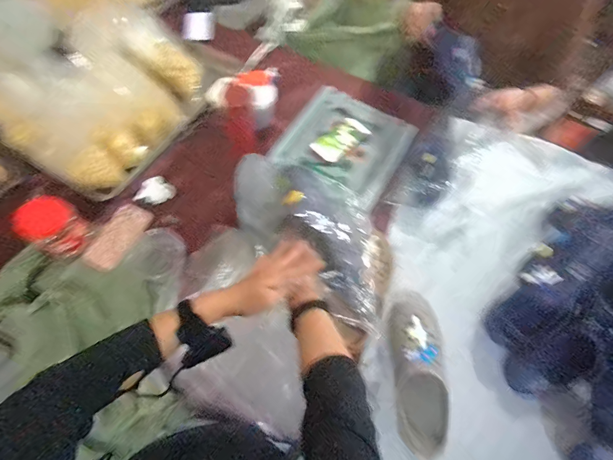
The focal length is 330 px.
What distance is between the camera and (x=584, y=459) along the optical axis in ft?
1.934

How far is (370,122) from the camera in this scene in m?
0.904

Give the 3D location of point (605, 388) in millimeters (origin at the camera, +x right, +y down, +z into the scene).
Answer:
(575, 306, 636)

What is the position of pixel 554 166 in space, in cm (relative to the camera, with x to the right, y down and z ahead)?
(70.5, -17.9, 93.8)

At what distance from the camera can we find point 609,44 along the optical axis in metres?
1.589

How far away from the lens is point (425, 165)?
2.708ft

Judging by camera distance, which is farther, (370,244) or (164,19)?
(164,19)

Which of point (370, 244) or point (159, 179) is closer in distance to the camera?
point (370, 244)

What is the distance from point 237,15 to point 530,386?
2.248m

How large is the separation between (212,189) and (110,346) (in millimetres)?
499

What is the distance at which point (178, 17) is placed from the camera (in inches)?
44.11

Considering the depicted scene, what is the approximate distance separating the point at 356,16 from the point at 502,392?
1284 millimetres

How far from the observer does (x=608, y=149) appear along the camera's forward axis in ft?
3.608

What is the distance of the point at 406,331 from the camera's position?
0.678 m

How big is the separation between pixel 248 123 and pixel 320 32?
1.605 ft

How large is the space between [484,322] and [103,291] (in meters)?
0.833

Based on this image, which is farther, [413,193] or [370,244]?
[413,193]

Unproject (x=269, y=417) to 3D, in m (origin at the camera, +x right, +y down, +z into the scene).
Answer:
(-0.075, 0.379, 0.667)

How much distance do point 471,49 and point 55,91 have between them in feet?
3.426

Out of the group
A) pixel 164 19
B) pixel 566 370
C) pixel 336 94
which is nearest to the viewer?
pixel 566 370

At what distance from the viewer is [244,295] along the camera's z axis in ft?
1.487

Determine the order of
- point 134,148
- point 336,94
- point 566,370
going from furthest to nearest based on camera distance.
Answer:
point 336,94, point 134,148, point 566,370

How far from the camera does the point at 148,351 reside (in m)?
0.395
